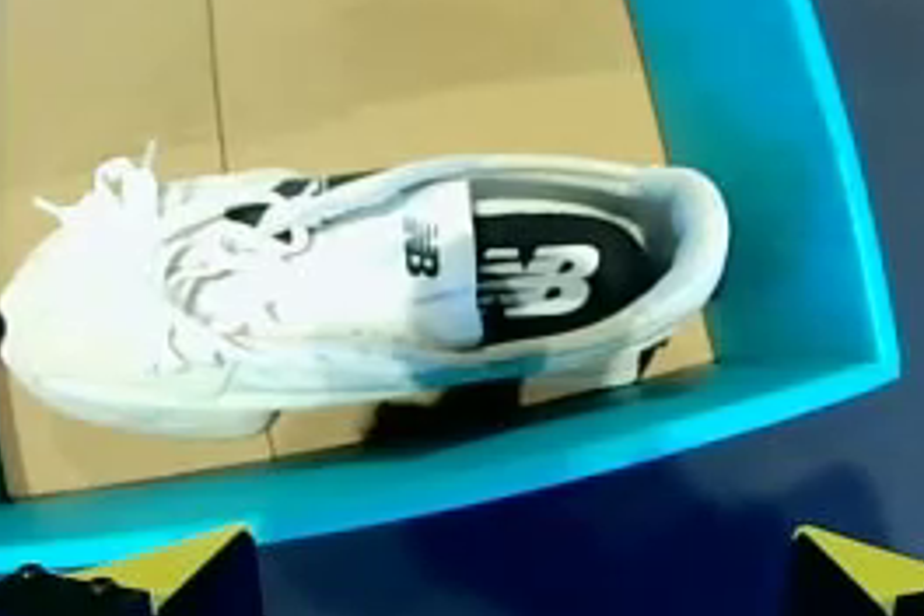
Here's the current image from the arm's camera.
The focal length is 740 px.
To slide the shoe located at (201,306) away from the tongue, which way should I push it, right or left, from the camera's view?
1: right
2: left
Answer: 2: left
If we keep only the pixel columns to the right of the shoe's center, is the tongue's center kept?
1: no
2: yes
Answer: 2: yes
